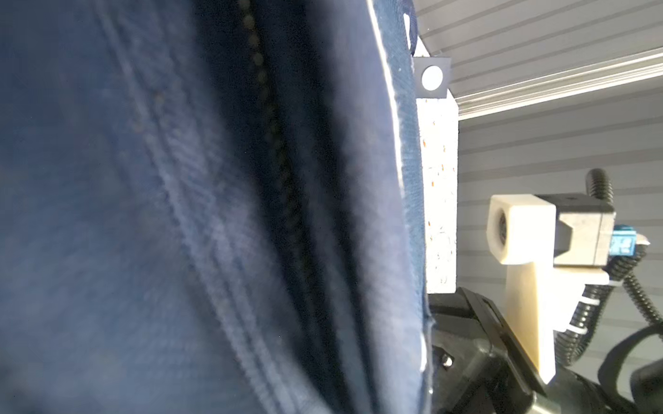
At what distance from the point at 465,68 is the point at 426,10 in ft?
0.60

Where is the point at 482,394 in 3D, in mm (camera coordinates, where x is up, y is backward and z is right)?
(-95, -178, 80)

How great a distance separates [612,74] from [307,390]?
85.5 centimetres

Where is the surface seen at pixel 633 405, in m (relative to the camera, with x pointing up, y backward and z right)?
(-0.104, -0.191, 0.167)

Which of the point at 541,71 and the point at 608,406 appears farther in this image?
the point at 541,71

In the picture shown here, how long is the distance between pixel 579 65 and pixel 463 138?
0.772ft

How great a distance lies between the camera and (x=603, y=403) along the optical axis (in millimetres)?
190

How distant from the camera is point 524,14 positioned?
0.59 metres

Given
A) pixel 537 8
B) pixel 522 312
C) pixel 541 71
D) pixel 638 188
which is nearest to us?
pixel 522 312

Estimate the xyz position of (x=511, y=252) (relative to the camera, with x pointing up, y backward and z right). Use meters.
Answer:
(-0.022, -0.168, 0.088)

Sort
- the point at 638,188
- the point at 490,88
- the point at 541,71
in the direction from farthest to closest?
the point at 490,88 → the point at 541,71 → the point at 638,188

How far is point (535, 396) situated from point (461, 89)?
29.49 inches

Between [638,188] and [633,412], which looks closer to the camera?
[633,412]

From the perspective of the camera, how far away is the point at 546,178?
708 millimetres

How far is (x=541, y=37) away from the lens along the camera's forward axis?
630 millimetres

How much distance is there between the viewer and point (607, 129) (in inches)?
26.47

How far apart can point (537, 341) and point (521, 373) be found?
18 mm

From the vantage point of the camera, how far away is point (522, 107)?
2.502ft

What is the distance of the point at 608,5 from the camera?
0.56 metres

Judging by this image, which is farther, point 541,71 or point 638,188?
point 541,71

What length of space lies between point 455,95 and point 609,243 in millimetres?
720

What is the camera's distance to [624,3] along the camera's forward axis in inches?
21.95

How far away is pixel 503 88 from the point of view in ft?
2.52
